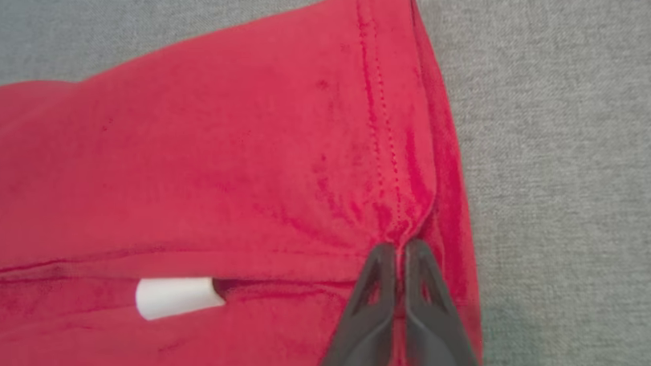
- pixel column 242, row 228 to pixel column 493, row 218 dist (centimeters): 7.1
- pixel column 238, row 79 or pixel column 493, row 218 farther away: pixel column 238, row 79
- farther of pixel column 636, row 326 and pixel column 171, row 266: pixel column 171, row 266
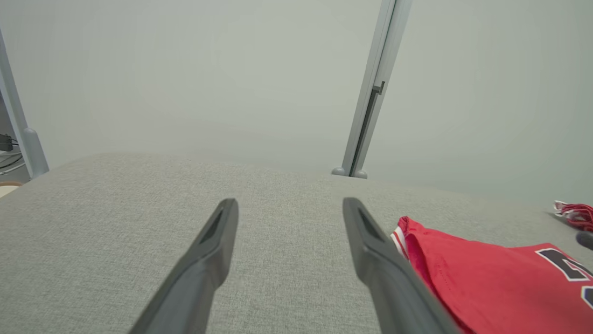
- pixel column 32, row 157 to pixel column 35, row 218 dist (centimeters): 81.6
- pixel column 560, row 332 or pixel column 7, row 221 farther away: pixel column 7, row 221
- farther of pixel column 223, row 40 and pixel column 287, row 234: pixel column 223, row 40
